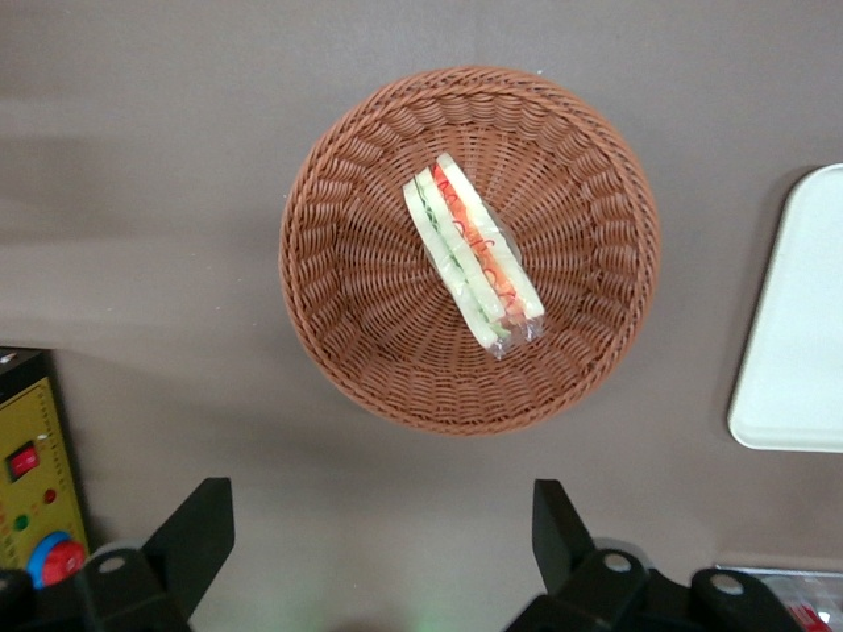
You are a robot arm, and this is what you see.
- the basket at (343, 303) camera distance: 45 centimetres.
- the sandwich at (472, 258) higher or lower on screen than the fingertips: Higher.
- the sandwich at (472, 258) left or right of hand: Right.
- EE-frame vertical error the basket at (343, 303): Up 2 centimetres.
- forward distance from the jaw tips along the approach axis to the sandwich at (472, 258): 20 centimetres.
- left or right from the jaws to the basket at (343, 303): Left.
